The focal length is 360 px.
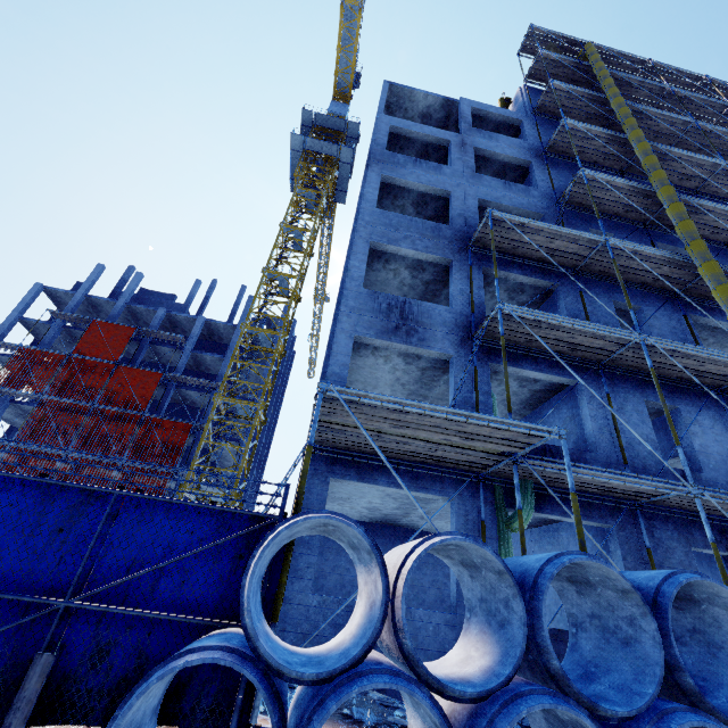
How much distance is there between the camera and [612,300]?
13.1 metres

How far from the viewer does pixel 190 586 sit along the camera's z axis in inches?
160

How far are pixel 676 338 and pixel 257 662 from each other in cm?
1552

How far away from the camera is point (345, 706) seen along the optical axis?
5098 millimetres

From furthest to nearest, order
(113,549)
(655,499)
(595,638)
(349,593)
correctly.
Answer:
1. (349,593)
2. (655,499)
3. (113,549)
4. (595,638)

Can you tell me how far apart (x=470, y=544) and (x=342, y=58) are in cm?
4741

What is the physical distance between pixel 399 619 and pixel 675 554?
30.7 ft

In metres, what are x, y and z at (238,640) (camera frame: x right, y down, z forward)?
(-1.06, 2.33, 3.06)

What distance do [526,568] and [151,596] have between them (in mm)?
3970

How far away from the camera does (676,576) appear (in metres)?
3.67

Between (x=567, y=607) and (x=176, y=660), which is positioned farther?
(x=567, y=607)

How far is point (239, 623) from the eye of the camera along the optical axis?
3918mm

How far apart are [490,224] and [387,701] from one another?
451 inches

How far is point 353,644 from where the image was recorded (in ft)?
10.1

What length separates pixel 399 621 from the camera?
9.86 feet

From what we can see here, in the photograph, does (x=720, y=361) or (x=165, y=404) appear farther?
(x=165, y=404)

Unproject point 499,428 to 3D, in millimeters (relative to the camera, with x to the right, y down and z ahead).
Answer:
(2357, 1115, 6312)

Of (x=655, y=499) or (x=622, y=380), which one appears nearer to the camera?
(x=655, y=499)

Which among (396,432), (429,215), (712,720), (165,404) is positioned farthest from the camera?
(165,404)

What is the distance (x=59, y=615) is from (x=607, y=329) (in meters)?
11.8

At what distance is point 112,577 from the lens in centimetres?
397

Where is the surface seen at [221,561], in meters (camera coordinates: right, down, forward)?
(-1.66, 2.29, 4.23)

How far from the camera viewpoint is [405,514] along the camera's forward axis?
13070 millimetres
